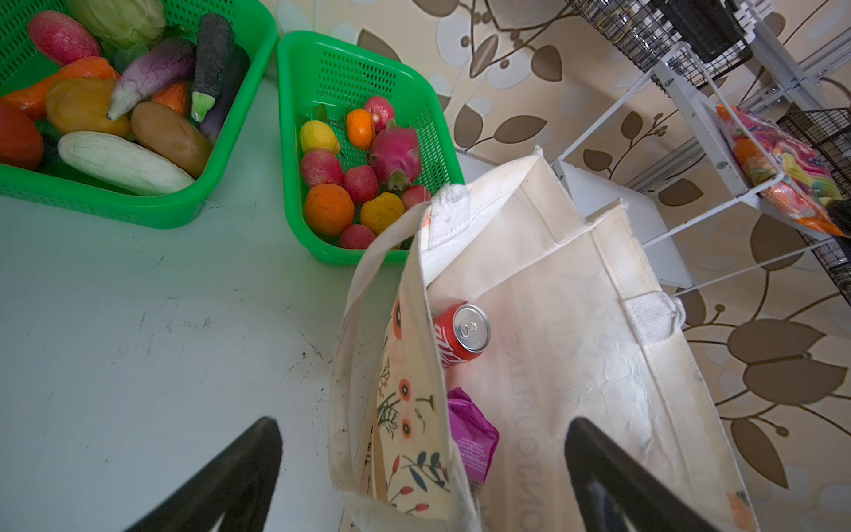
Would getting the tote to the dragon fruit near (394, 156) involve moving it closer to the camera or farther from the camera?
Farther

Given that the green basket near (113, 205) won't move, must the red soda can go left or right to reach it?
Left

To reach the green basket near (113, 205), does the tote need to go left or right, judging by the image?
Left

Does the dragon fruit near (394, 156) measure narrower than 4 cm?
No

